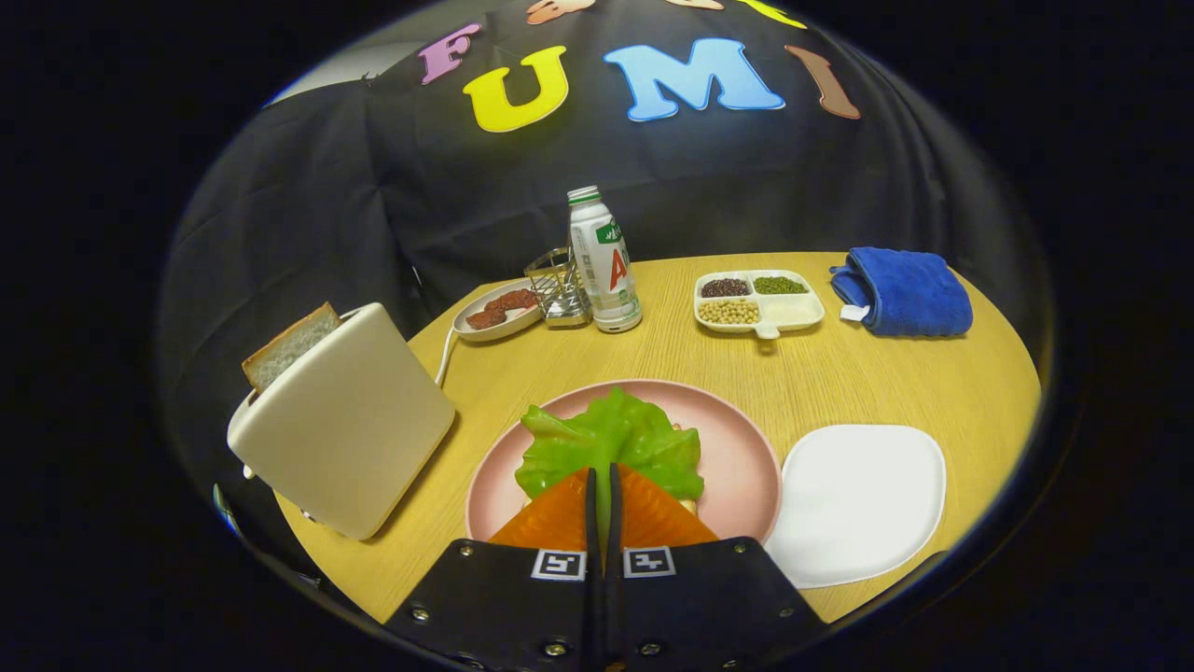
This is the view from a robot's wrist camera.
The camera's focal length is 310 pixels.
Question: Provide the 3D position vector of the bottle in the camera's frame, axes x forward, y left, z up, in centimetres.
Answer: (33.9, 0.2, 11.5)

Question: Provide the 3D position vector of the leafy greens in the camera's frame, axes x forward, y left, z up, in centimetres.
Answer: (15.6, -0.3, -5.5)

